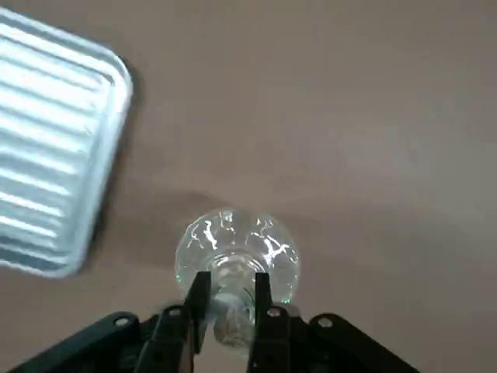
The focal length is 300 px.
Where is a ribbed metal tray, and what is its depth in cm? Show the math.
Position in the image: (66, 88)
Edge pixels: (66, 32), (66, 275)
Span in the image = 275 − 32 = 243 px
Real span ≈ 20.2 cm
Distance from the camera = focal length × real span / span in the image = 300 × 20.2 / 243 = 24.9 cm
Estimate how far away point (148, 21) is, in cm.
24.5
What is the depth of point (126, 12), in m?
0.243
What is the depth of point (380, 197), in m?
0.285
